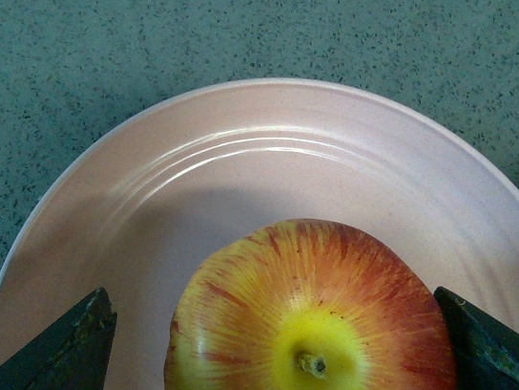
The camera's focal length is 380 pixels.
distance from fingertips to the plate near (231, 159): 7.5 centimeters
the apple observed depth: 8.0 centimeters
the apple left-right offset from the gripper axis: 0.8 centimeters to the right
